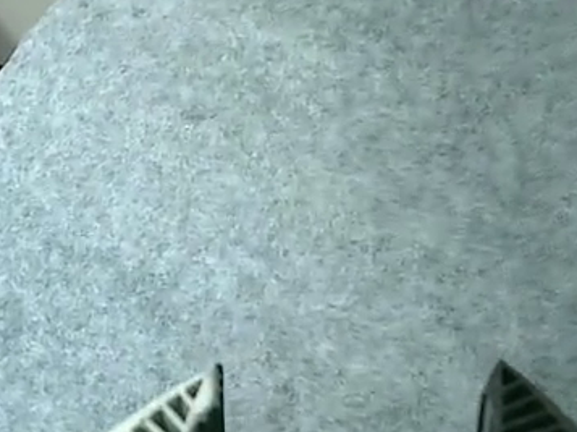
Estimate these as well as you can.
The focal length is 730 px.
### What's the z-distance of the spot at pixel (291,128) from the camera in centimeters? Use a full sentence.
In camera coordinates, the spot at pixel (291,128) has a depth of 34.6 cm.

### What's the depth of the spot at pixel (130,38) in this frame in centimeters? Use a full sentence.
As far as I can tell, the spot at pixel (130,38) is 39.7 cm from the camera.

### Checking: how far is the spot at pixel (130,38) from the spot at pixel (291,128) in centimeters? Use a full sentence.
The real-world distance between the spot at pixel (130,38) and the spot at pixel (291,128) is approximately 11.3 cm.

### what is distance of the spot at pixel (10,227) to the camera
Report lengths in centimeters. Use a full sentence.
Along the camera's viewing axis, the spot at pixel (10,227) is 35.8 cm out.

